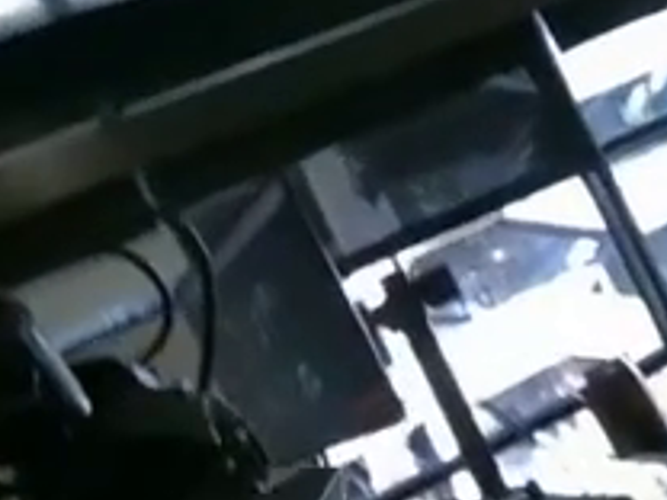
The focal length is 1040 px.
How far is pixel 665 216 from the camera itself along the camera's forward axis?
12.667 feet

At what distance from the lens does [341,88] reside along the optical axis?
3.783 m

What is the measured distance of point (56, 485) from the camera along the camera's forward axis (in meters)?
0.483

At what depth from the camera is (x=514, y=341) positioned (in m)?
3.747

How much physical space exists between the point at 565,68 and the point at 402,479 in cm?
171.4

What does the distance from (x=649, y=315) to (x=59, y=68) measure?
2.216m

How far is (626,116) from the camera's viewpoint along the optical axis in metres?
3.924

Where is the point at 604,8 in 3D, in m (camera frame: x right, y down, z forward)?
(1.036, -0.921, 3.909)

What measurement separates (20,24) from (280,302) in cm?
219.9

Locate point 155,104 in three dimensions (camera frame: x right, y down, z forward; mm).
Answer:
(-567, -479, 3673)

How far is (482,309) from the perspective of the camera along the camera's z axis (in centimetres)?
376.9

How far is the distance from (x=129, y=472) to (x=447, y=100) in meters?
3.497

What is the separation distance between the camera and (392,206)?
3801 millimetres

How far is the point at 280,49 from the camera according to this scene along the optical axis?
12.229ft

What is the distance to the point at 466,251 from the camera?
12.471ft

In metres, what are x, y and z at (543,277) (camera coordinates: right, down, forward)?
(0.785, 0.100, 3.793)
